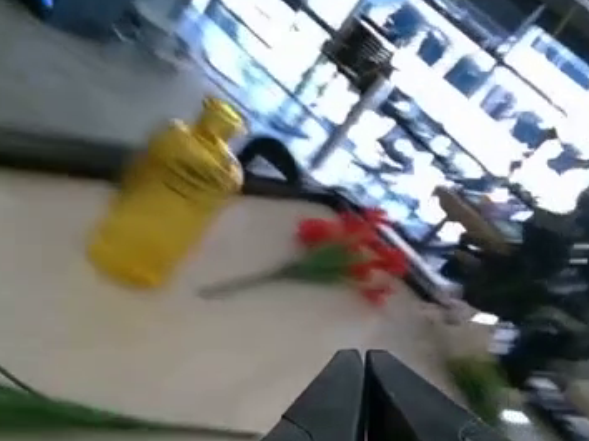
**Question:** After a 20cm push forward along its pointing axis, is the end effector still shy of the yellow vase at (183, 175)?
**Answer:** Yes

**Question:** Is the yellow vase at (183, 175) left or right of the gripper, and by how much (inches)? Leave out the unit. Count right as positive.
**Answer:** -3.6

